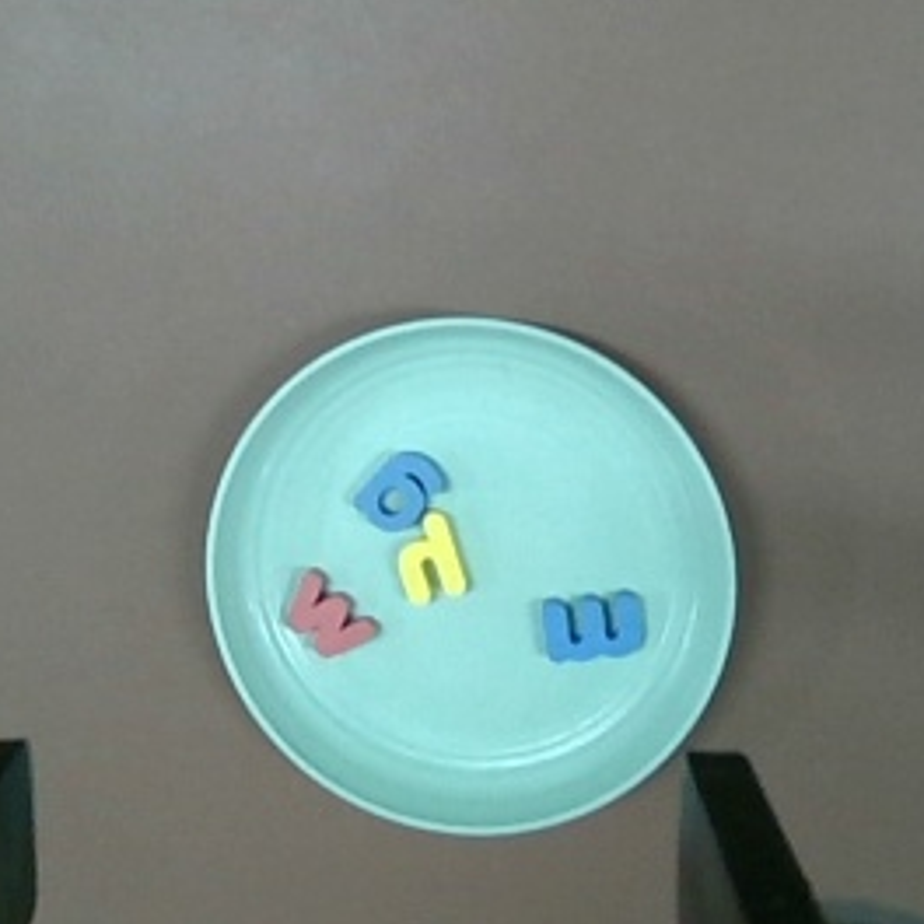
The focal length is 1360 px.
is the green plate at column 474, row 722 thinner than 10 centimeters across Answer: No.
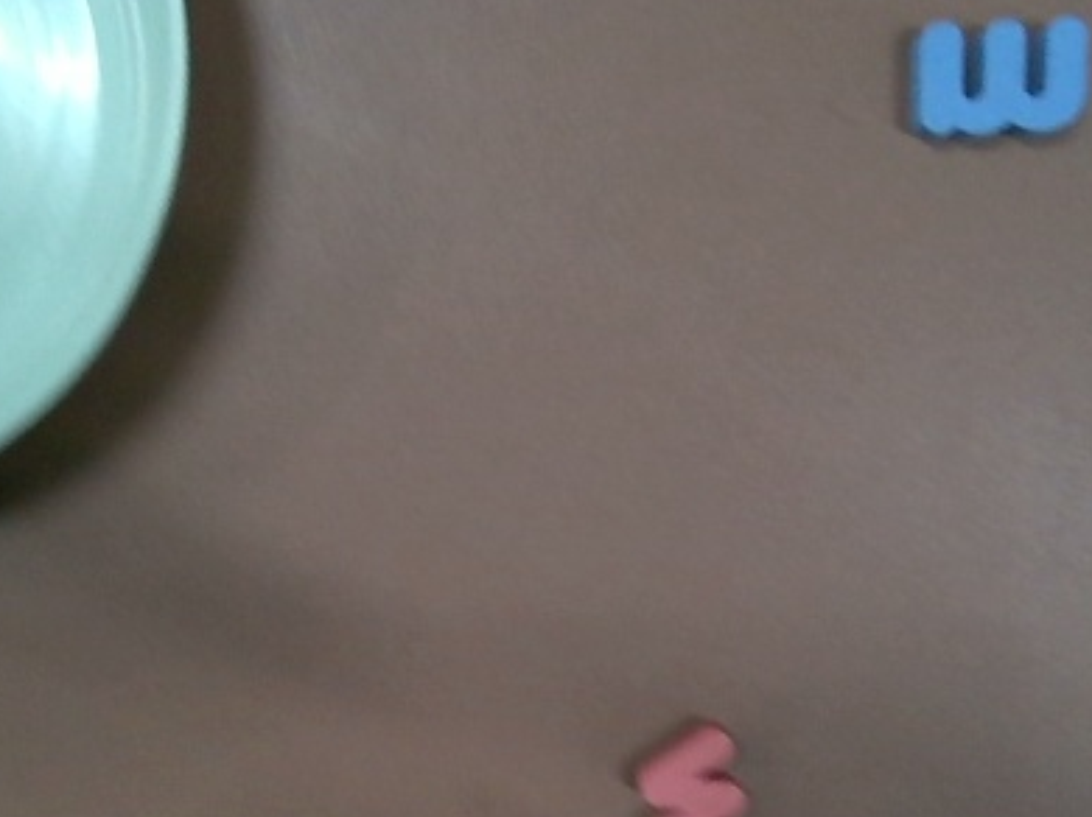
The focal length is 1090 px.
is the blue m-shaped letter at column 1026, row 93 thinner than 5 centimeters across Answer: Yes.
